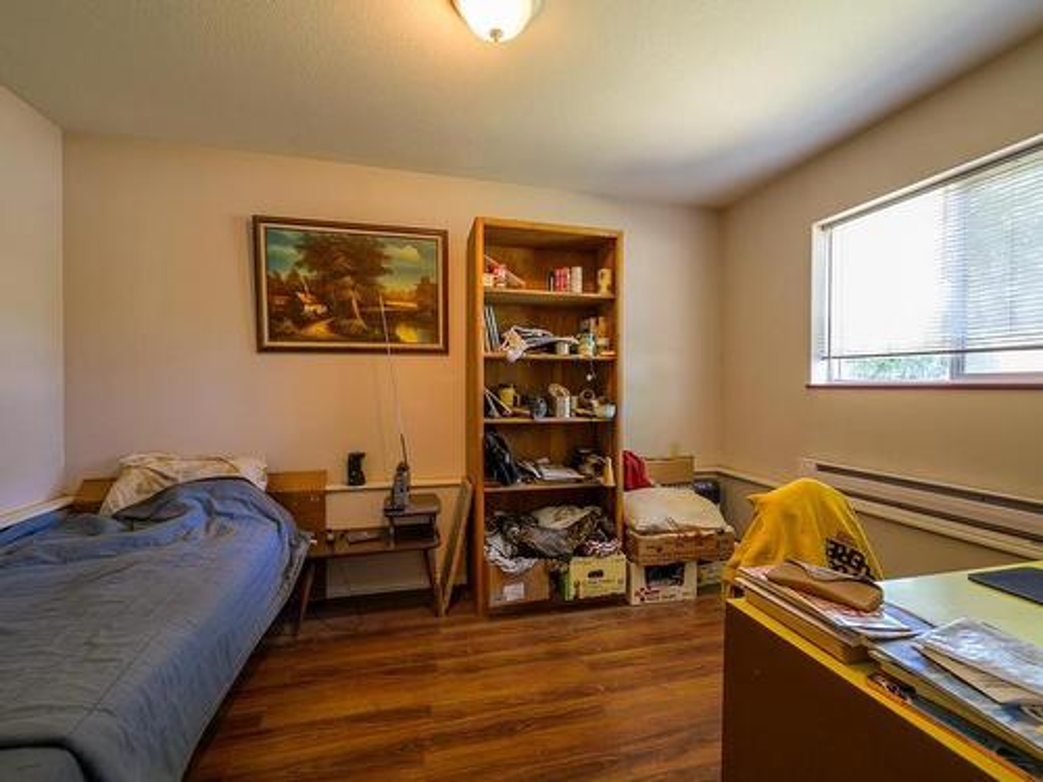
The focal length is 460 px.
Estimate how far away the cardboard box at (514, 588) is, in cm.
247.9
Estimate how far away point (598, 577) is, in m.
2.568
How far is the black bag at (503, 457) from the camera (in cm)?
260.0
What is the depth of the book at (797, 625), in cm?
89.4
